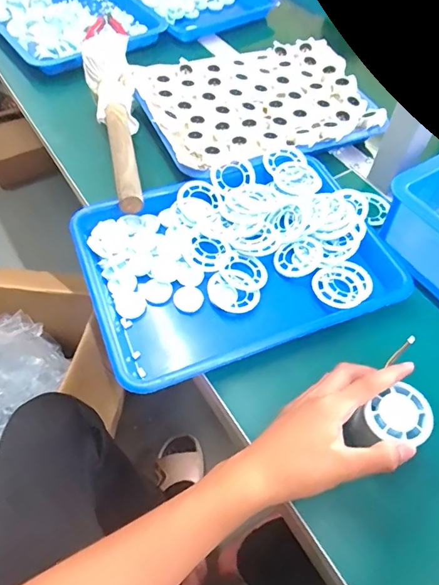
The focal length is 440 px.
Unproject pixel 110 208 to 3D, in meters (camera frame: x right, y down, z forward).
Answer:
(-0.132, -0.102, 0.529)

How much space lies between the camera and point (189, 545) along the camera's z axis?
1.083 feet

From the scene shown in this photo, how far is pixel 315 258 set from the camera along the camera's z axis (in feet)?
1.662

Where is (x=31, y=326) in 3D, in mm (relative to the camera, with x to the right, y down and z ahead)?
(-335, 60, 780)

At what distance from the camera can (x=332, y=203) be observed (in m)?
0.529

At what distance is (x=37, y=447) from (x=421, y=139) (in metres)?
0.661

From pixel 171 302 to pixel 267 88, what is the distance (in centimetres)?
40.2

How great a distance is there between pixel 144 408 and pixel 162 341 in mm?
722

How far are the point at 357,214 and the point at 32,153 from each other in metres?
1.367

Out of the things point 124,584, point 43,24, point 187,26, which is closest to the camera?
point 124,584

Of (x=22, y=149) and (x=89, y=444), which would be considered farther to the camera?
(x=22, y=149)

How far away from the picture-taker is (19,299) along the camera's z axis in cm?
87.4

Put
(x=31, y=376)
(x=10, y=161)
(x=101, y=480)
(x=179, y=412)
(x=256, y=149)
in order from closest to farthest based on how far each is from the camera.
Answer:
(x=256, y=149) < (x=101, y=480) < (x=31, y=376) < (x=179, y=412) < (x=10, y=161)

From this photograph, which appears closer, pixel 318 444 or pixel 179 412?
pixel 318 444

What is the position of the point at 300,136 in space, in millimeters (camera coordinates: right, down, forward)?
(113, -218, 609)

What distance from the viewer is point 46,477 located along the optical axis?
623 mm

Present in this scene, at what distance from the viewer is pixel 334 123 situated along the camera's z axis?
0.618m

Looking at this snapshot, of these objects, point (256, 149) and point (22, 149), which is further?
point (22, 149)

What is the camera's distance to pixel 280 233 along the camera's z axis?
522 mm

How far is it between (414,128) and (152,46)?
512 millimetres

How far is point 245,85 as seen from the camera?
677 mm

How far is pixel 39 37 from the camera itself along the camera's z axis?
2.394 feet

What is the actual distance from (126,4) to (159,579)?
96.8cm
